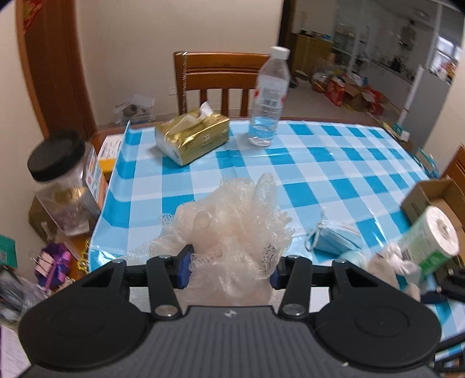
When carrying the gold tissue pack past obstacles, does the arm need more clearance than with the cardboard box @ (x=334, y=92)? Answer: no
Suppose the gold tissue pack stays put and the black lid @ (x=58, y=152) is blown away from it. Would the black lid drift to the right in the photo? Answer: no
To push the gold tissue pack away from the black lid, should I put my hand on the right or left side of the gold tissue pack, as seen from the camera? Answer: left
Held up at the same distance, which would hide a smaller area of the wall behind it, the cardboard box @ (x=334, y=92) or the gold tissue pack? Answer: the gold tissue pack
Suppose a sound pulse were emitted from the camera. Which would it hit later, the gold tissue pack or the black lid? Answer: the gold tissue pack
